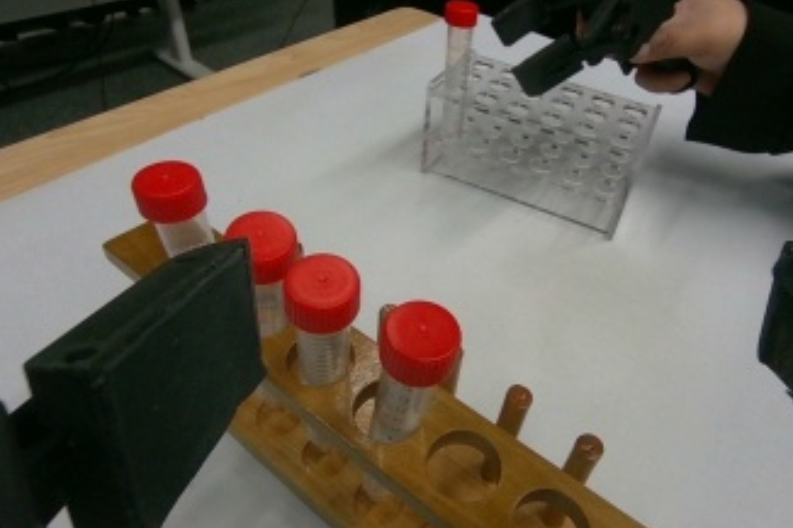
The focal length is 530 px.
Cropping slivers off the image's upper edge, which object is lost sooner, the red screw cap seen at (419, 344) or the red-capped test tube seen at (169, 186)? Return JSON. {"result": "the red-capped test tube"}
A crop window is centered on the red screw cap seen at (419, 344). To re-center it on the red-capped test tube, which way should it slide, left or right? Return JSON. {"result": "left"}
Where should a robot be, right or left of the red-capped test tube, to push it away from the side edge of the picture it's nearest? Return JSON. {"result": "left"}
